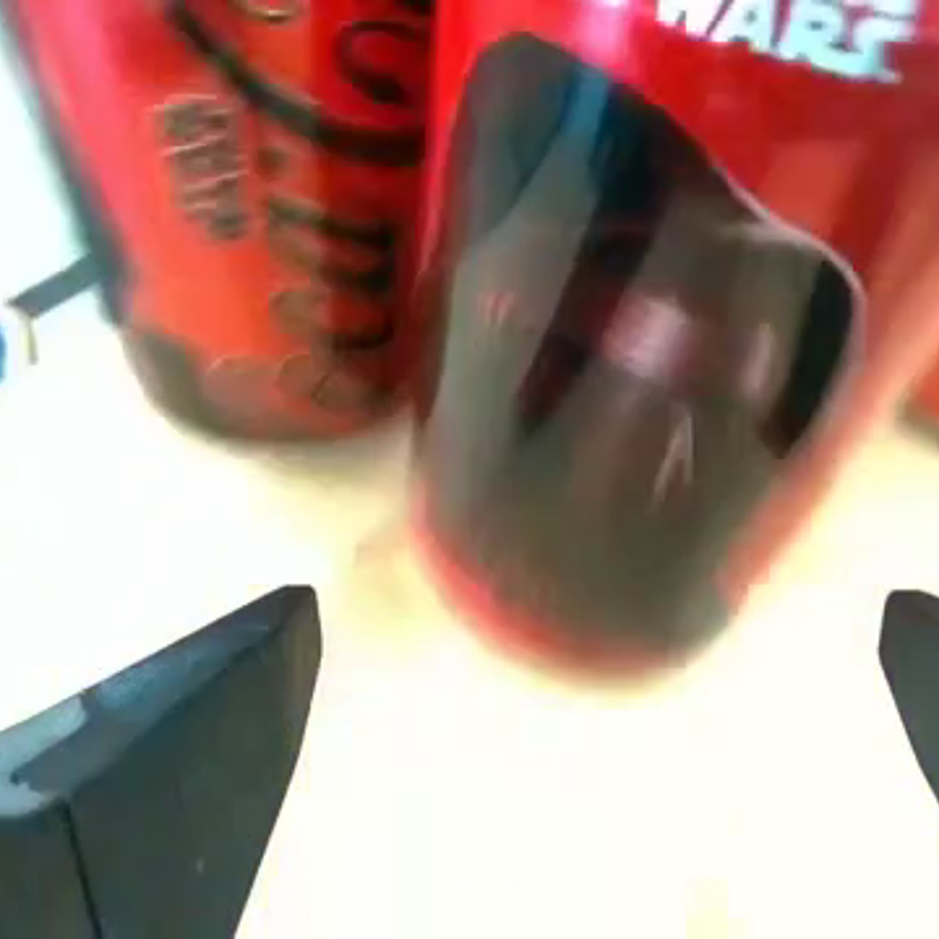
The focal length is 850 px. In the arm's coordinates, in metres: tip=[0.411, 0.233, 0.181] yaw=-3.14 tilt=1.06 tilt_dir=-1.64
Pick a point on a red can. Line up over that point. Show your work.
Red can: pixel (747, 178)
Going straight down, the gripper lands at: (562, 735)
Gap right in the image: about 0.003 m
Gap up in the image: about 0.013 m
Image right, in the arm's axes = (cos(yaw), sin(yaw)) = (cos(-3.14), sin(-3.14)) = (-1.000, -0.002)
Image up, in the arm's axes = (-sin(yaw), cos(yaw)) = (0.002, -1.000)
Move = gap right * image right + gap up * image up = 0.003 * (-1.000, -0.002) + 0.013 * (0.002, -1.000) = (-0.003, -0.013) m
Target = tip + move = (0.411, 0.233) + (-0.003, -0.013) = (0.408, 0.220) m
Distance to move = sqrt((-0.003)^2 + (-0.013)^2) = 0.013 m
Lined up already (within 0.02 m)? 0.013 < 0.02, so yes
